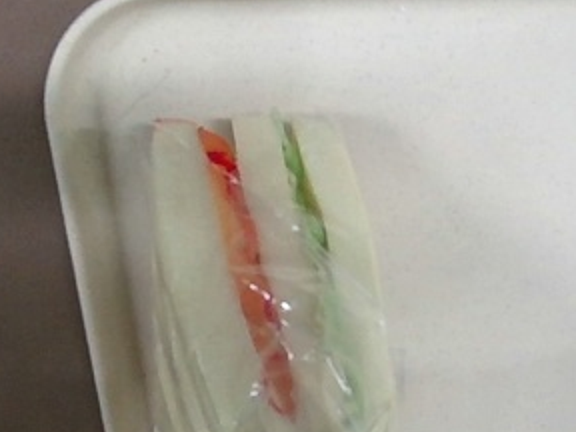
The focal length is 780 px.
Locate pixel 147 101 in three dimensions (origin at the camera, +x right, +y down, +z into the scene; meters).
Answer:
(-0.038, -0.031, 0.222)

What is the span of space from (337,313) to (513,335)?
99 millimetres

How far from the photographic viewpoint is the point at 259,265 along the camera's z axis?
17.5cm

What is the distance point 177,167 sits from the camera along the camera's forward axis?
0.195m

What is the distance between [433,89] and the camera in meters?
0.221

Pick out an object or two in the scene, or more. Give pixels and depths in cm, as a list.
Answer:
- sandwich (269, 325): 16.7 cm

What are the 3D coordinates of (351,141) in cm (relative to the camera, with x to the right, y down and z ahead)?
(1.9, -2.1, 22.6)

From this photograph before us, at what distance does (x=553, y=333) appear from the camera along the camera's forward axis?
243mm

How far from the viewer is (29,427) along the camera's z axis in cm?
25.8

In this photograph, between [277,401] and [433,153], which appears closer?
[277,401]

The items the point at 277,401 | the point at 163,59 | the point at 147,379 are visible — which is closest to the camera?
the point at 277,401

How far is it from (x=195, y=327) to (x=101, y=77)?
0.084 m

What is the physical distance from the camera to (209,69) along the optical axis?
22.0 cm

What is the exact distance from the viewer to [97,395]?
0.833 ft

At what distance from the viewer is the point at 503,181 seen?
0.750 feet

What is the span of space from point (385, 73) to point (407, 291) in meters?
0.067

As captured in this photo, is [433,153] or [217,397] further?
[433,153]
